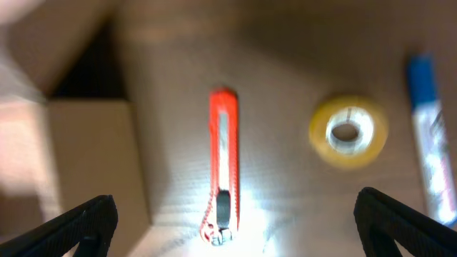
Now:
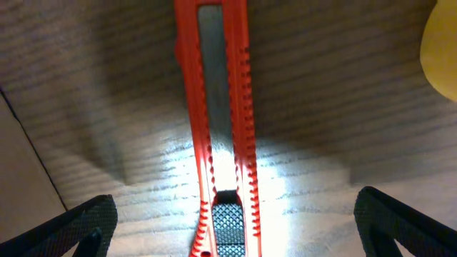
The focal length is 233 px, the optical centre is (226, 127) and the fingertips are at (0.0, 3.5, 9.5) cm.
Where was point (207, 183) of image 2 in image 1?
[215, 184]
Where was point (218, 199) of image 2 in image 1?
[219, 193]
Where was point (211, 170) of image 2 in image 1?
[217, 179]
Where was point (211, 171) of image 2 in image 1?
[217, 180]
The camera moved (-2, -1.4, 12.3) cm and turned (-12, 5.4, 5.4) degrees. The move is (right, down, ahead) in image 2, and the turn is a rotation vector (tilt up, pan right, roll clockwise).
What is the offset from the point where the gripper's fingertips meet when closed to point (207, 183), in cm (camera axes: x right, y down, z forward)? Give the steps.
In image 1: (215, 184)
Lens distortion: small
Corrected for the turn = (215, 184) rotated by (12, -5.4, -5.4) degrees = (196, 136)
Shift in y = 136 - 183 = -47 px
Pixels from centre = 136 - 127 = 9 px
Depth = (focal length * move down - pixels from centre * move ahead) / shift = (233 * (-1.4) - 9 * 12.3) / (-47) = (-326.2 - 110.7) / (-47) = -436.9 / (-47) = 9.3 cm
Right of the camera = (x - centre x) * depth / focal length = (207 - 226) * 9.3 / 233 = -0.8 cm
Down from the camera = (y - centre y) * depth / focal length = (183 - 127) * 9.3 / 233 = 2.2 cm
From the fingertips = (right, down, depth) - fingertips = (-0.8, 2.2, 9.3) - (0.0, 3.5, 9.5) = (-0.8, -1.3, -0.2) cm
Between the fingers? maybe
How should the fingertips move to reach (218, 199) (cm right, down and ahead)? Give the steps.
In image 1: (219, 193)
Lens distortion: small
Corrected for the turn = (219, 193) rotated by (12, -5.4, -5.4) degrees = (201, 144)
Shift in y = 144 - 199 = -55 px
Pixels from centre = 144 - 127 = 17 px
Depth = (focal length * move down - pixels from centre * move ahead) / shift = (233 * (-1.4) - 17 * 12.3) / (-55) = (-326.2 - 209.1) / (-55) = -535.3 / (-55) = 9.7 cm
Right of the camera = (x - centre x) * depth / focal length = (218 - 226) * 9.7 / 233 = -0.3 cm
Down from the camera = (y - centre y) * depth / focal length = (199 - 127) * 9.7 / 233 = 3.0 cm
From the fingertips = (right, down, depth) - fingertips = (-0.3, 3.0, 9.7) - (0.0, 3.5, 9.5) = (-0.3, -0.5, 0.2) cm
Between the fingers? yes
